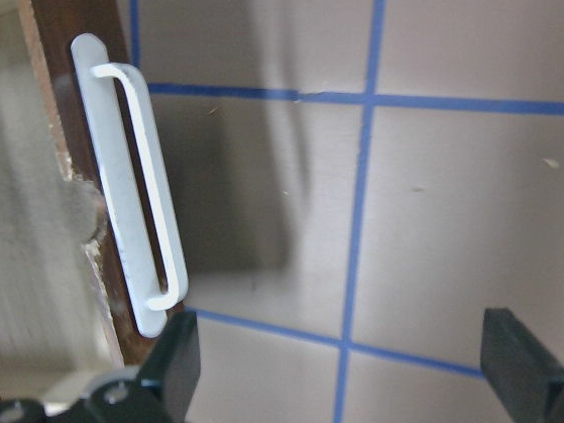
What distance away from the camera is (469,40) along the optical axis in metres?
0.351

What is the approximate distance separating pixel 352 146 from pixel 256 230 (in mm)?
127

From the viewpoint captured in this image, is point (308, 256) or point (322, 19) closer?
point (322, 19)

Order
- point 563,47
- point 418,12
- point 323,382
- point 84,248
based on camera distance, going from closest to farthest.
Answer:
point 84,248, point 563,47, point 418,12, point 323,382

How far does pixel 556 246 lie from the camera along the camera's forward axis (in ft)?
1.199

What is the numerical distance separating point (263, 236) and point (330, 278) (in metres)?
0.076

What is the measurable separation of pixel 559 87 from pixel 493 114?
0.048 m

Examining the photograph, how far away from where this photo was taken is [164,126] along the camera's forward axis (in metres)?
0.473

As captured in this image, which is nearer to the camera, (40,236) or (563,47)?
(563,47)

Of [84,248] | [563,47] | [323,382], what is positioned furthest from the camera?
[323,382]

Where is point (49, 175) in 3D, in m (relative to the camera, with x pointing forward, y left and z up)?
(0.380, 0.182, 0.029)

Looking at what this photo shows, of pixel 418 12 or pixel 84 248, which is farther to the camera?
pixel 418 12

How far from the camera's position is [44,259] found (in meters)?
0.405

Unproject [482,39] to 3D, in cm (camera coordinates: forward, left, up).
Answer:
(34.7, -15.1, 12.9)

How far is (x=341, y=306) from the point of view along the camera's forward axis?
0.450 metres

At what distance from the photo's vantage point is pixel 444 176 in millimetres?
384

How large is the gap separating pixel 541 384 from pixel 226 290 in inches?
16.01

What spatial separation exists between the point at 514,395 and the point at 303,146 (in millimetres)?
324

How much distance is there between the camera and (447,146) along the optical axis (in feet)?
1.236

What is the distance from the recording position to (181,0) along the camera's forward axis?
433 mm

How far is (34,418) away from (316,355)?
1.312ft

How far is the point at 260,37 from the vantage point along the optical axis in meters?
0.413

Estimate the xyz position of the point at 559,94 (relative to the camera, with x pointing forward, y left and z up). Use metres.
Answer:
(0.337, -0.205, 0.086)
